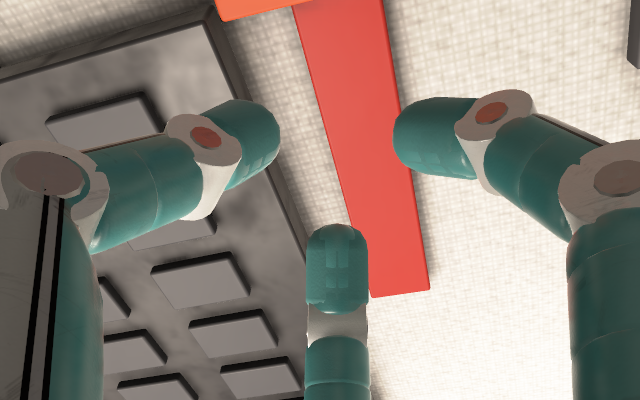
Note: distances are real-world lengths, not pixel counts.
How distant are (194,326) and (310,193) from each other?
12.0 cm

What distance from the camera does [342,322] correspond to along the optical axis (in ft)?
0.46

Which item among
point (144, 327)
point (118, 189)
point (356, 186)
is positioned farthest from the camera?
point (144, 327)

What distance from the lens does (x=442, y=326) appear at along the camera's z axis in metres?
0.38

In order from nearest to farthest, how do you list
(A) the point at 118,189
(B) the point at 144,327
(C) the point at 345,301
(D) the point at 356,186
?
(A) the point at 118,189
(C) the point at 345,301
(D) the point at 356,186
(B) the point at 144,327

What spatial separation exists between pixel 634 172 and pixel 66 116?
23.6 centimetres

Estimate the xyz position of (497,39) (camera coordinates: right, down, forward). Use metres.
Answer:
(0.085, -0.077, 0.243)

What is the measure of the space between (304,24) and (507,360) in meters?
0.31

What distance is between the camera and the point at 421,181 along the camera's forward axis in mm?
296

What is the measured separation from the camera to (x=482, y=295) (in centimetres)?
35.4

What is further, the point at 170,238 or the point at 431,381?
the point at 431,381

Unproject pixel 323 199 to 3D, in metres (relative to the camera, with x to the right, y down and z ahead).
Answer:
(0.002, 0.000, 0.306)

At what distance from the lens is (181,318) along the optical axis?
1.117 feet

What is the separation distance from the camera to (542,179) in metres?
0.09

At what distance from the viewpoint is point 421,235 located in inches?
12.07

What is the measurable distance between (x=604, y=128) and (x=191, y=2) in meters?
0.22

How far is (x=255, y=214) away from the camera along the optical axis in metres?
0.28

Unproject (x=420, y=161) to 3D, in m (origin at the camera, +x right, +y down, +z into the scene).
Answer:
(0.023, -0.009, 0.119)

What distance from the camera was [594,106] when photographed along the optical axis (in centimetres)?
26.4

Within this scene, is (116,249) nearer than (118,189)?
No

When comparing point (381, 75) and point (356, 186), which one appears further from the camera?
point (356, 186)
